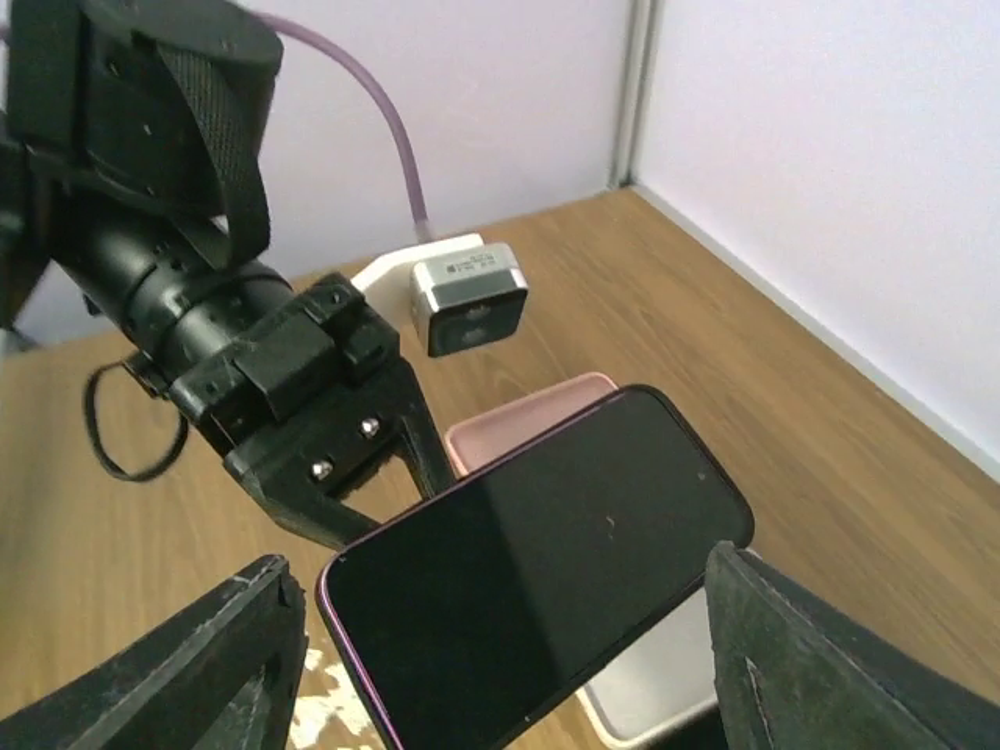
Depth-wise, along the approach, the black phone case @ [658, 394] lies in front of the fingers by 5.7 in.
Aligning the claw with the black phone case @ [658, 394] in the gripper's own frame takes 2.4 in right and 1.7 in down.
